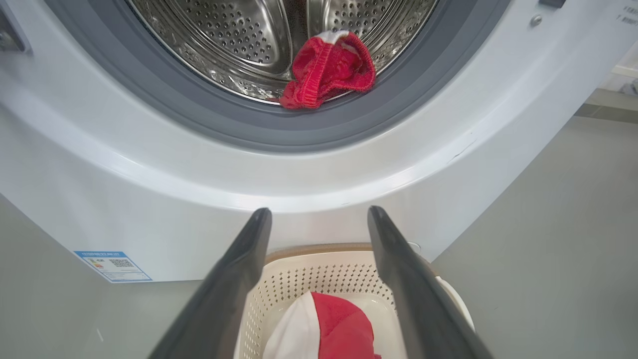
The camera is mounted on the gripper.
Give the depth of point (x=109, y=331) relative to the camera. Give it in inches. 15.0in
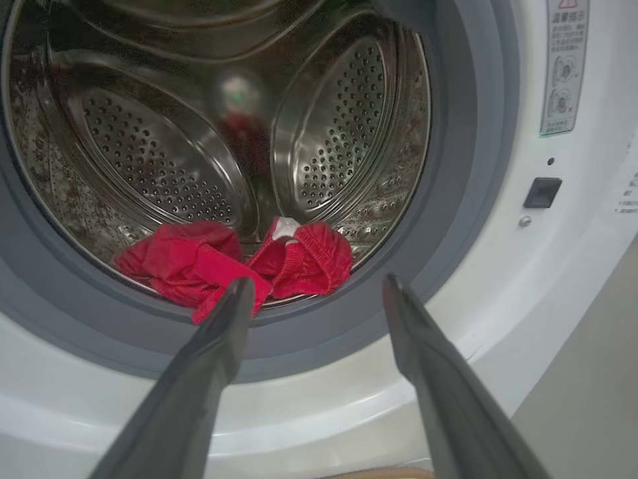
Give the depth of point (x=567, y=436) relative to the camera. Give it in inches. 21.5in
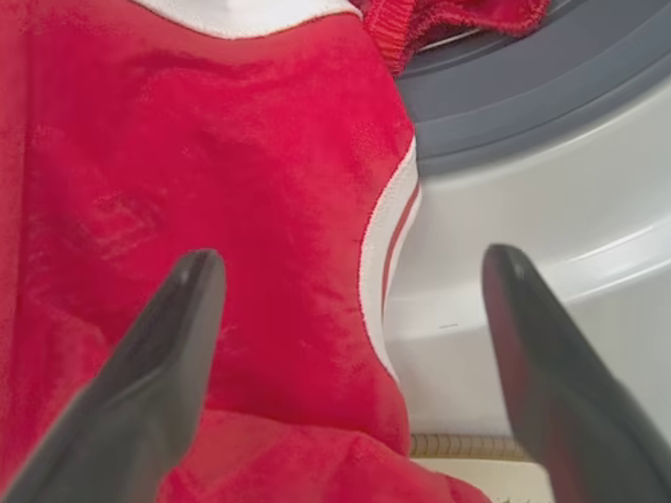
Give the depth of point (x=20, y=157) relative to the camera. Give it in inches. 7.7in
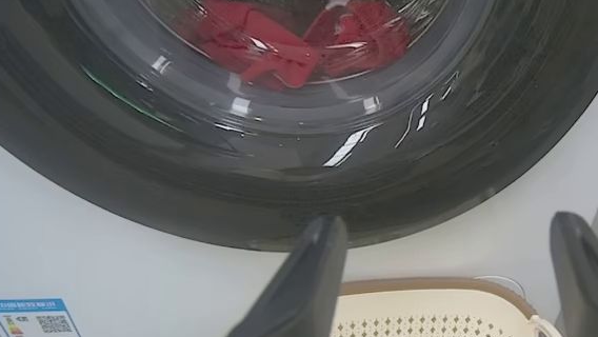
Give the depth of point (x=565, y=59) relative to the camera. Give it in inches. 13.1in
